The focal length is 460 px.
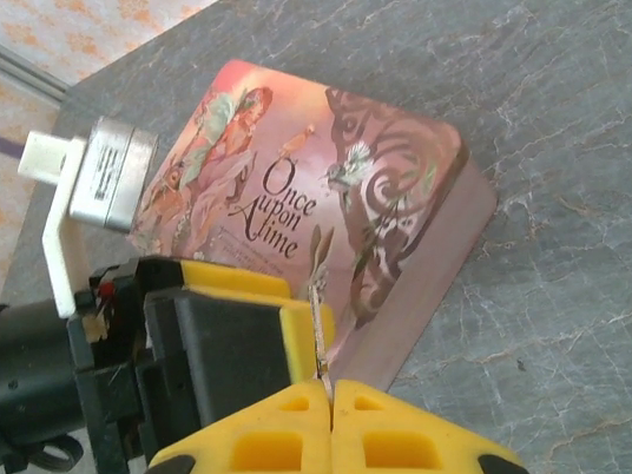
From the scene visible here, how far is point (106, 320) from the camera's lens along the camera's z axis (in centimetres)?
18.6

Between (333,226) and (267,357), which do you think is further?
(333,226)

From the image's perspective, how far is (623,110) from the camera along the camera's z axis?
275 millimetres

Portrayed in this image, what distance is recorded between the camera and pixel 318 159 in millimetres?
293

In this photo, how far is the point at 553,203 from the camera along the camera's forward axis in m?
0.282

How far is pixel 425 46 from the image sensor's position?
0.384 m

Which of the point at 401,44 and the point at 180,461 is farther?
the point at 401,44

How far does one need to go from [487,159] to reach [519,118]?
0.036 metres

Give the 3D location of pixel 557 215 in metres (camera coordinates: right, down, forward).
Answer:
(0.149, -0.014, 0.279)

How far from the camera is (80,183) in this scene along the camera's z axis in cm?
17.9

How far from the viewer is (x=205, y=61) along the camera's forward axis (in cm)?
58.6

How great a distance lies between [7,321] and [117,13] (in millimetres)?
655

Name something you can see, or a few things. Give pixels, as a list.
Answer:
- key (318, 324)

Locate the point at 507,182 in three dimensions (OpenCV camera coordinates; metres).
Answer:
(0.129, -0.037, 0.304)

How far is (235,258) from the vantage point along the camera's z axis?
30.9cm

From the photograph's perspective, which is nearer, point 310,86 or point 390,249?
point 390,249

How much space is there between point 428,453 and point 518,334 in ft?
0.747

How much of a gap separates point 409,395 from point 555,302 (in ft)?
0.354
